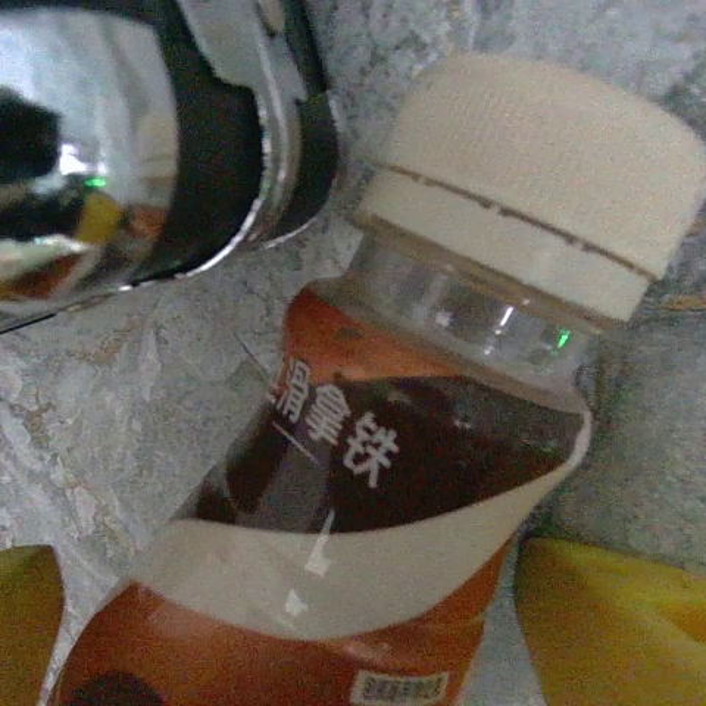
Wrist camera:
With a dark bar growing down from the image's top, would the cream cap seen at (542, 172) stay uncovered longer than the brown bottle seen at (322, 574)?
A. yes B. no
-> B
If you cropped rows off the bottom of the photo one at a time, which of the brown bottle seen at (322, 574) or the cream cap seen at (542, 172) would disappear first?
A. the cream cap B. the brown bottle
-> B
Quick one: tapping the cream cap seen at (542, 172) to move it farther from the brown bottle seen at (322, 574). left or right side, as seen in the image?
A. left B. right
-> A
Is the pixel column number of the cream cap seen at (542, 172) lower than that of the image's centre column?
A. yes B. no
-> B
